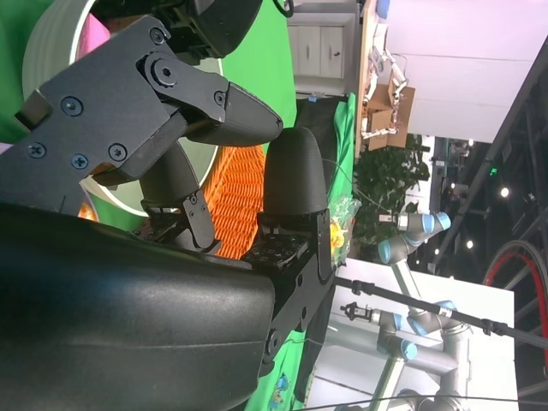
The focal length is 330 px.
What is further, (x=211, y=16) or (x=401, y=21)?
(x=401, y=21)

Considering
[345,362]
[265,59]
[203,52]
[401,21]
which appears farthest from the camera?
[401,21]

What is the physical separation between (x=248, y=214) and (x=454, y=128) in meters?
2.719

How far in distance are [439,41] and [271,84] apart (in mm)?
2050

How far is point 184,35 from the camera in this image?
299mm

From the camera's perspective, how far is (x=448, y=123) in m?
2.722

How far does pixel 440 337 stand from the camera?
1.676 m

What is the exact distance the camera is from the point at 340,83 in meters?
2.383

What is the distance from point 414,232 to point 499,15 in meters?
1.650

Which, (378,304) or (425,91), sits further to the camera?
(425,91)

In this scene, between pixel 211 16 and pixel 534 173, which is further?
pixel 534 173

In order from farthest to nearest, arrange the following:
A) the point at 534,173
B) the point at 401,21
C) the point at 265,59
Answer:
the point at 534,173, the point at 401,21, the point at 265,59

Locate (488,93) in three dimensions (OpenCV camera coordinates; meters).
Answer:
(1.550, -0.817, 2.431)

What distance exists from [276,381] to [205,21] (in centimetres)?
91.7

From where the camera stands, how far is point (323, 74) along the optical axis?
2.363 m

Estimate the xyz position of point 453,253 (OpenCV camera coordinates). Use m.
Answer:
(3.193, 0.885, 6.039)

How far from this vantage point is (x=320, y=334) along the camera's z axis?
4.445ft

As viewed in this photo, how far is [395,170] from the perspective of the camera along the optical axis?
461.4 cm

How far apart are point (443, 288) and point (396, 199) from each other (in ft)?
9.770

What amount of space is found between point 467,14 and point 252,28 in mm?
2103

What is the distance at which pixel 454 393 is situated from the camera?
4.961ft

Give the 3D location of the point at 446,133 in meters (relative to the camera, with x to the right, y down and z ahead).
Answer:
(1.420, -0.602, 2.794)

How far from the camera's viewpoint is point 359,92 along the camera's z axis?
6.883 ft
